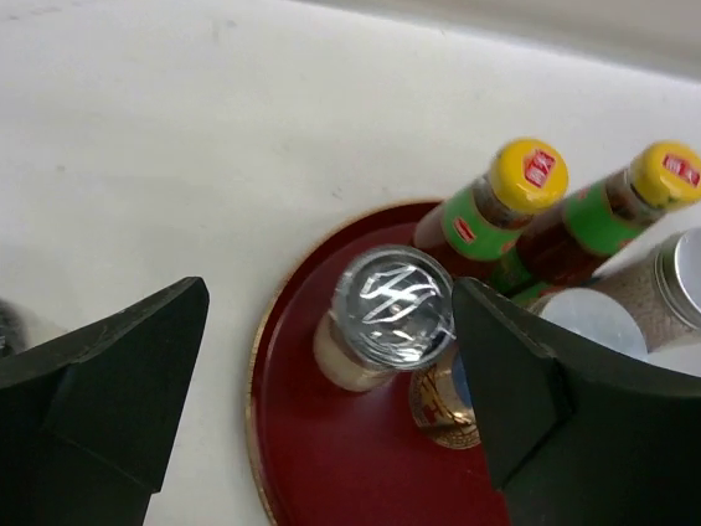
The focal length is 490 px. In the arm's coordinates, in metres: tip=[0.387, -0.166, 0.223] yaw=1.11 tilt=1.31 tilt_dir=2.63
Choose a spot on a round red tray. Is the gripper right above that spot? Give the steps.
Round red tray: pixel (340, 458)
Going straight down, the gripper lands at: (282, 380)
Offset right in the picture: about 0.042 m
Offset up in the picture: about -0.052 m
Picture right, in the arm's axes = (cos(yaw), sin(yaw)) = (cos(1.11), sin(1.11)) = (0.445, 0.896)
Picture up, in the arm's axes = (-sin(yaw), cos(yaw)) = (-0.896, 0.445)
Move = offset right * picture right + offset up * picture up = 0.042 * (0.445, 0.896) + (-0.052) * (-0.896, 0.445) = (0.065, 0.014) m
Target = tip + move = (0.387, -0.166) + (0.065, 0.014) = (0.452, -0.152) m
Length of the move = sqrt(0.065^2 + 0.014^2) = 0.066 m
Lined up (within 0.02 m)? 0.066 >= 0.02, so no
